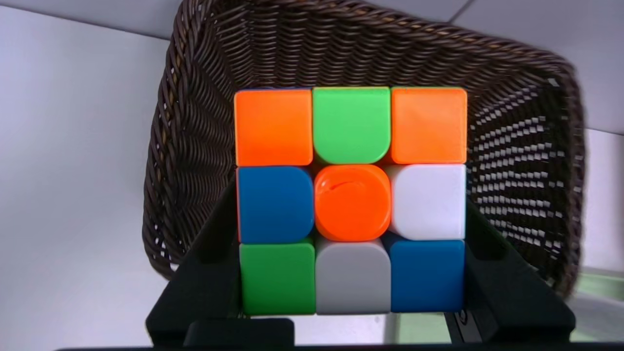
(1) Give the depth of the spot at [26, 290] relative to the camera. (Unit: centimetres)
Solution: 25.3 centimetres
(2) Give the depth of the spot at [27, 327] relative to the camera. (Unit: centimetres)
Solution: 25.0 centimetres
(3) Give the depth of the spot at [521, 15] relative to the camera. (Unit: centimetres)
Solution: 21.0 centimetres
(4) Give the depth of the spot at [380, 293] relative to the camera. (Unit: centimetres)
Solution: 8.0 centimetres
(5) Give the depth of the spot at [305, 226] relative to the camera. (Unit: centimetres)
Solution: 7.8 centimetres
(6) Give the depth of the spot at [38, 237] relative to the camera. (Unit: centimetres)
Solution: 26.1 centimetres
